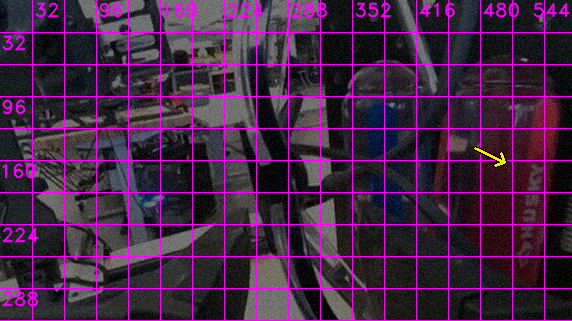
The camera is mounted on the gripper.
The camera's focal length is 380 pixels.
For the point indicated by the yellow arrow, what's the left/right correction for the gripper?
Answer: 5.6cm to the right
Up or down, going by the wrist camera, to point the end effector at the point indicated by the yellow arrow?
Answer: up
